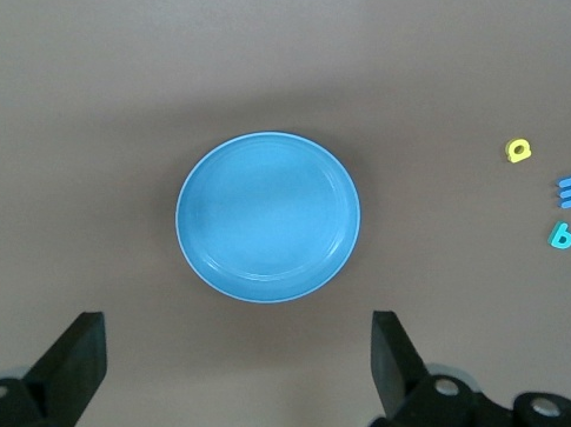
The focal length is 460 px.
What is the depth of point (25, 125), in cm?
47.4
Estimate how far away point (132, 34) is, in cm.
45.7
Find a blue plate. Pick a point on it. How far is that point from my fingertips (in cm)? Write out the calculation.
Where the fingertips would meet: pixel (239, 322), depth ~ 16.4 cm
Blue plate: pixel (269, 206), depth ~ 50.9 cm
Forward = object depth - fingertip depth = 50.9 - 16.4 = 34.5 cm
Right of the fingertips ~ 1.1 cm
Down from the fingertips ~ 0.1 cm
Straight-line distance = sqrt(forward**2 + right**2 + down**2) = sqrt(34.5**2 + 1.1**2 + 0.1**2) = 34.5 cm
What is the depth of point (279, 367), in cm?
57.0
